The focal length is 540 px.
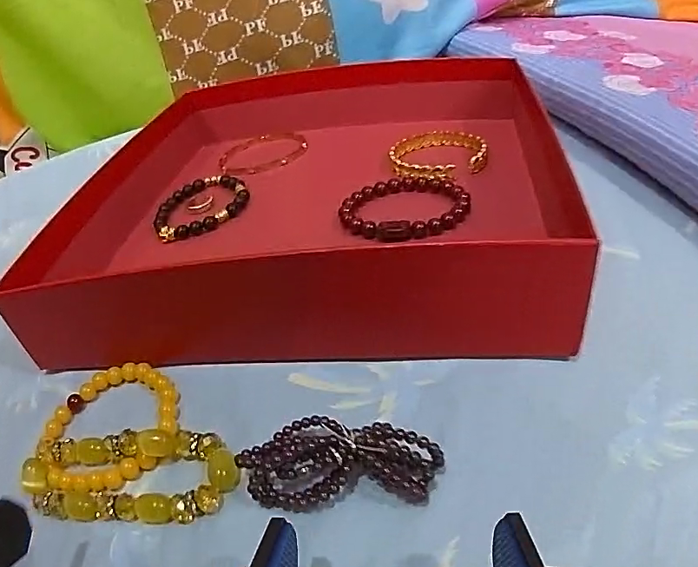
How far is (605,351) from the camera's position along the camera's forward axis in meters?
0.180

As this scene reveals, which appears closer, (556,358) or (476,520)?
(476,520)

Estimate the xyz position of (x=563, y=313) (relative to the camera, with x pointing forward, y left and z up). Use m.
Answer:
(0.166, -0.070, -0.008)

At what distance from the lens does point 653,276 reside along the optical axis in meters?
0.209

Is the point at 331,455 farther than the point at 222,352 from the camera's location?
No

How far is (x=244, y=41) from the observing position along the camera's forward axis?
0.406 metres

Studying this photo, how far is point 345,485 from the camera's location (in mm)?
153

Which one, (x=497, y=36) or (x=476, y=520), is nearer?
(x=476, y=520)

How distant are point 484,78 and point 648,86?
11.0 cm

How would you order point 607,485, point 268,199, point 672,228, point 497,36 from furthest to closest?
point 497,36, point 268,199, point 672,228, point 607,485

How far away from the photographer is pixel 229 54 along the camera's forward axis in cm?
41.0

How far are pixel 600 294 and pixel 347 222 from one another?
0.125 metres

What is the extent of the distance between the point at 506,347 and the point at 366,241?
0.101 meters

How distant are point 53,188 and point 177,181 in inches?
5.29

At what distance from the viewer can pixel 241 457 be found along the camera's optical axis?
0.161 metres

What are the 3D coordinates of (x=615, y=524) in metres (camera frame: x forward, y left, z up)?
(0.128, -0.076, -0.066)

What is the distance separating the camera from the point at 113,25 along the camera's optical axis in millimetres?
386

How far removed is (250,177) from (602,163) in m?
0.217

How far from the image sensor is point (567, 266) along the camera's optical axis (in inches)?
6.09

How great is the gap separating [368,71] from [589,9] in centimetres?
30.0

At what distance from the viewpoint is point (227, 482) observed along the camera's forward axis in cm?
15.9

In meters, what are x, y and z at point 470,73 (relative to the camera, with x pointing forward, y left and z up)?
(0.344, -0.079, 0.147)

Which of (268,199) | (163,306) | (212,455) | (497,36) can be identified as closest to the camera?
(212,455)
